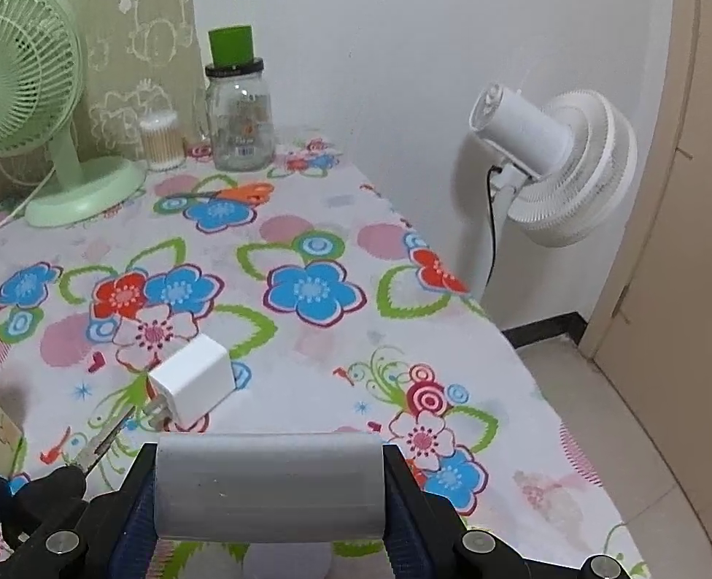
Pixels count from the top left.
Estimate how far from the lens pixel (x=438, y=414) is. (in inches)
10.8

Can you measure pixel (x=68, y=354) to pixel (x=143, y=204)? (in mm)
250

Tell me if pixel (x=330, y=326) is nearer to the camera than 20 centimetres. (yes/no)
No.

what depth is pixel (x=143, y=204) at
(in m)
0.489

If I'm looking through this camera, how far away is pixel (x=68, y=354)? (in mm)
295

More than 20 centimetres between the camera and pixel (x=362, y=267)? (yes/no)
Yes.

